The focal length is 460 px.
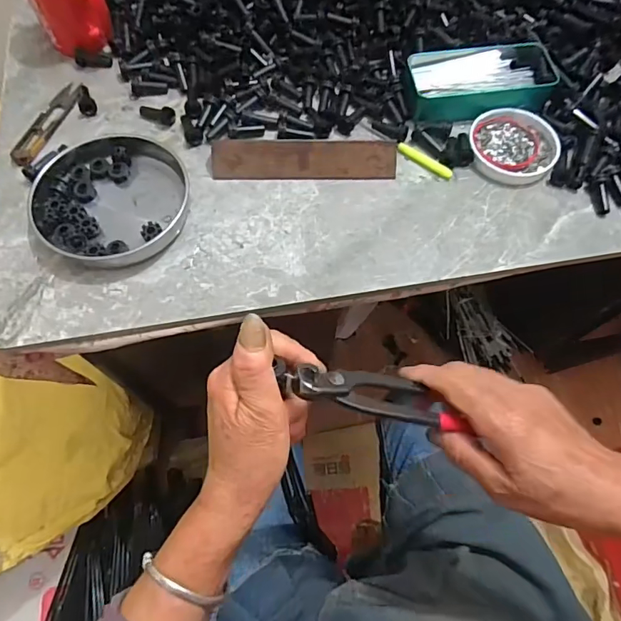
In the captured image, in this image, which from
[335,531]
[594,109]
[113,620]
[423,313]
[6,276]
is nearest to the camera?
[113,620]

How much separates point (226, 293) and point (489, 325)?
949 millimetres

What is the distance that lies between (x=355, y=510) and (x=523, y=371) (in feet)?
1.923

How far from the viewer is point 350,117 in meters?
0.494

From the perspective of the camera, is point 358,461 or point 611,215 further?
point 358,461

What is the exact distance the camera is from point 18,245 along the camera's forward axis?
434 mm

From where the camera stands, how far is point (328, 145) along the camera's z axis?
45.7 cm

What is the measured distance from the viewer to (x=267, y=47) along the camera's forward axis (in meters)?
0.534

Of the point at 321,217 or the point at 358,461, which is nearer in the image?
the point at 321,217

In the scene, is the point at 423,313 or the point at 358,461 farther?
the point at 423,313

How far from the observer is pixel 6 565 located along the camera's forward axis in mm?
749

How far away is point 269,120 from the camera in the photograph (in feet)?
1.640

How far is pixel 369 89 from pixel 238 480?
427 mm

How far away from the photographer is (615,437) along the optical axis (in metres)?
1.204

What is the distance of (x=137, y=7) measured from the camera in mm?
547

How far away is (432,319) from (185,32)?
36.40 inches

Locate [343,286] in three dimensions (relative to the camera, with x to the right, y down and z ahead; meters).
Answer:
(0.030, -0.022, 0.413)

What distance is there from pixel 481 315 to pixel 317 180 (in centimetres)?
87.2

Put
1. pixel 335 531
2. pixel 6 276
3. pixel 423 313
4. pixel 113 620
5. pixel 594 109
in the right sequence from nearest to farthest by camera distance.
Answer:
pixel 113 620, pixel 6 276, pixel 594 109, pixel 335 531, pixel 423 313

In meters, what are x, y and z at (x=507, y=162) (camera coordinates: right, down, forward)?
(0.203, -0.153, 0.474)

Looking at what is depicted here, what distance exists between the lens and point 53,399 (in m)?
0.785

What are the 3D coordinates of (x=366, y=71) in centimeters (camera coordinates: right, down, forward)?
(6.3, -27.1, 51.9)

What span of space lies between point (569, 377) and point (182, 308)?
1.187 m
